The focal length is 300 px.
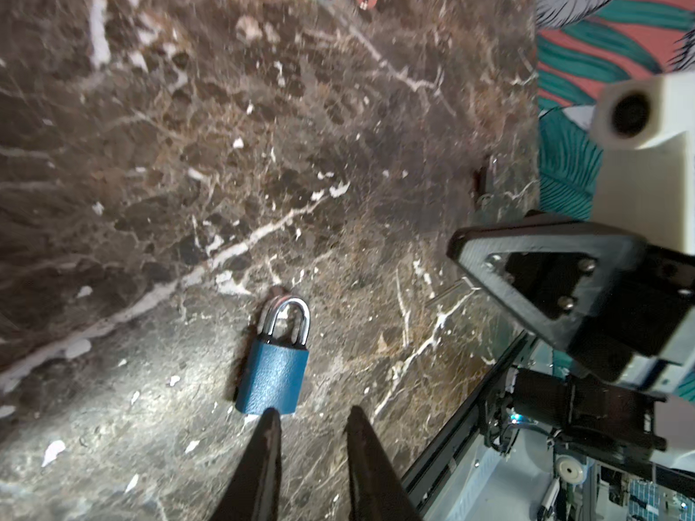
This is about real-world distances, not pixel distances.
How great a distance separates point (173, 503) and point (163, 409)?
44 mm

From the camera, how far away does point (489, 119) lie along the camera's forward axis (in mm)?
417

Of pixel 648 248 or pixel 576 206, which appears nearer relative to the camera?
pixel 648 248

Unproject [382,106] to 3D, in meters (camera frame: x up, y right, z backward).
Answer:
(0.118, 0.027, -0.245)

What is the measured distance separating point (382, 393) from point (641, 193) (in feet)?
0.68

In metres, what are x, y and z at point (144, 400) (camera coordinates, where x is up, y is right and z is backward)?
(-0.058, -0.091, -0.125)

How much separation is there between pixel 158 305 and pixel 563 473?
0.96m

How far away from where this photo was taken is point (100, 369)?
11.2 cm

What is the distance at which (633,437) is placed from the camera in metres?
0.35

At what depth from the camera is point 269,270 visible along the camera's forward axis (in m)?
0.17

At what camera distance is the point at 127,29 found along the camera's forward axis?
11.3cm

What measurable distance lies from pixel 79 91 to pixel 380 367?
24.7cm

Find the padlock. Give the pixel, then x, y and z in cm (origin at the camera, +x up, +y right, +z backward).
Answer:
[272, 368], at (-5.5, -4.1, -16.0)

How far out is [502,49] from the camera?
44.4 centimetres

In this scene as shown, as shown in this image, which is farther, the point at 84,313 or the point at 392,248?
the point at 392,248

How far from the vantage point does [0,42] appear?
87mm

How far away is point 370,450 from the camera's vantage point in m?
0.08

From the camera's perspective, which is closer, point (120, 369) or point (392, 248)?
point (120, 369)
